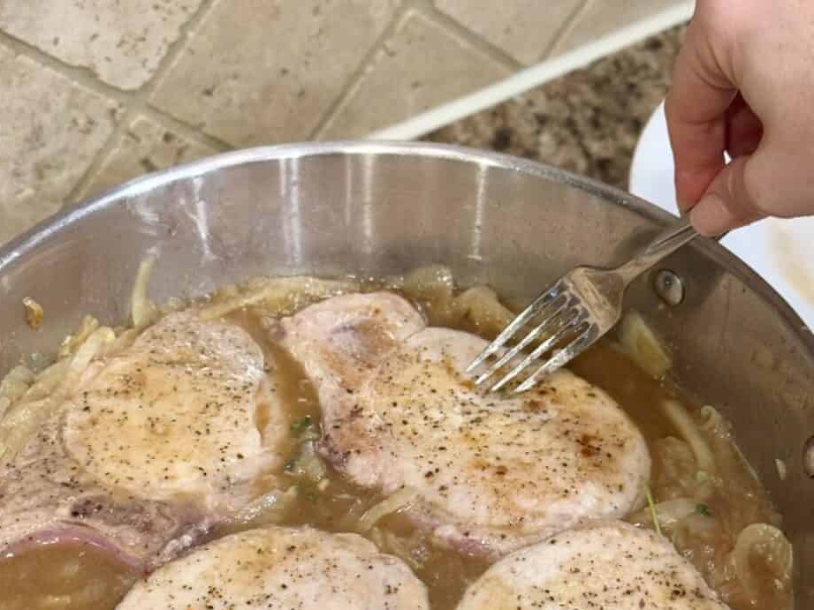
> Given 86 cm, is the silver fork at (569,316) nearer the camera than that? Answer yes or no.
Yes
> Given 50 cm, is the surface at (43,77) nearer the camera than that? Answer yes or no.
No
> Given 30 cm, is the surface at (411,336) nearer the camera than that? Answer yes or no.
No
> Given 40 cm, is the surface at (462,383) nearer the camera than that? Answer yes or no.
No
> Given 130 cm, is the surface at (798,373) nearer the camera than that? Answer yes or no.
Yes
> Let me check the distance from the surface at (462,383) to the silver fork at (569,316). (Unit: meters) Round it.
About 0.04 m
